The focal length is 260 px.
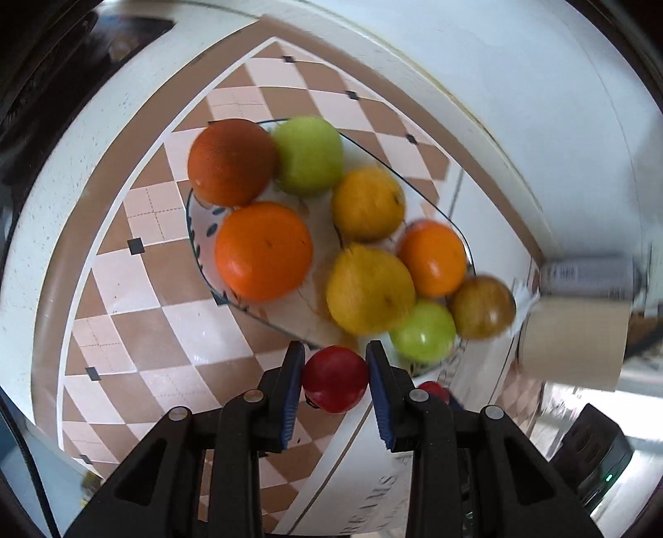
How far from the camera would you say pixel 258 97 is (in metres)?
0.185

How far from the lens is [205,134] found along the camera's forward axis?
0.358 ft

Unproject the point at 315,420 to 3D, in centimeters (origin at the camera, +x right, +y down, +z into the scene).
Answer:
(-1.7, 12.9, 20.9)

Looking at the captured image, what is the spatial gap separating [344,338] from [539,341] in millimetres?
339

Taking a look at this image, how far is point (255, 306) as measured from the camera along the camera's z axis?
0.167 m

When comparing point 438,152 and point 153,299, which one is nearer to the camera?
point 153,299

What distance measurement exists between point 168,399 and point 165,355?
4.0 cm

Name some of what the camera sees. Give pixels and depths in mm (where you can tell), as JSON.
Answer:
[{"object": "checkered brown-and-pink tablecloth", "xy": [137, 332], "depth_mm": 154}, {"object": "grey can", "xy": [589, 276]}, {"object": "cardboard box", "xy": [573, 339]}]

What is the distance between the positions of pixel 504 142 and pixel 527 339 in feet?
1.000

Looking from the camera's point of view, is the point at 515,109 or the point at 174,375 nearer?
the point at 174,375

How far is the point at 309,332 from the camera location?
0.601 ft

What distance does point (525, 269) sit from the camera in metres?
0.346

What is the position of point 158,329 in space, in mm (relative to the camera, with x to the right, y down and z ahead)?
(-136, 37, 161)

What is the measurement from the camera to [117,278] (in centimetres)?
14.7

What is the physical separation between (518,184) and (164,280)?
44.3 centimetres

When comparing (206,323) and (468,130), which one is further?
(468,130)

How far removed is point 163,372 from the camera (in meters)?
0.161

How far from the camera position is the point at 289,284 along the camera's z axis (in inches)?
6.04
